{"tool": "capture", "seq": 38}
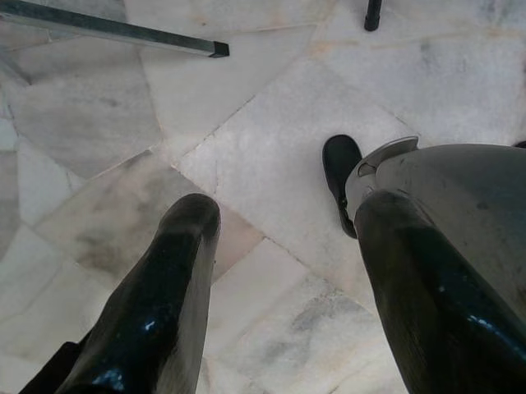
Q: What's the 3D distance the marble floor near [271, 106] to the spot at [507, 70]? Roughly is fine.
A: 40 cm
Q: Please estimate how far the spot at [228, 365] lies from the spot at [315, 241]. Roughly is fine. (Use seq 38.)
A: 32 cm
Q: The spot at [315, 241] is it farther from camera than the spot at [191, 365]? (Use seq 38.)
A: yes
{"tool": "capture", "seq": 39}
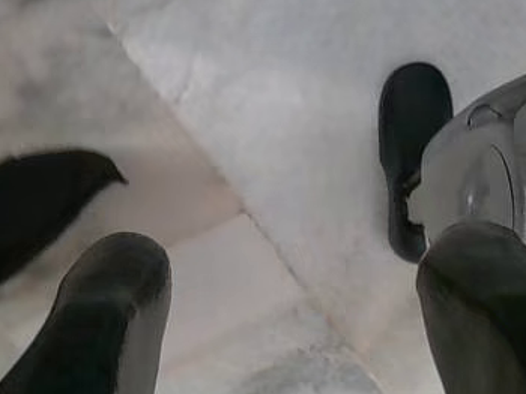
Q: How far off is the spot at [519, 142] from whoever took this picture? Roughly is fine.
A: 25 cm
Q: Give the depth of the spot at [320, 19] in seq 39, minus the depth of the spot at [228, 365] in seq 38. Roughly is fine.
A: -10 cm
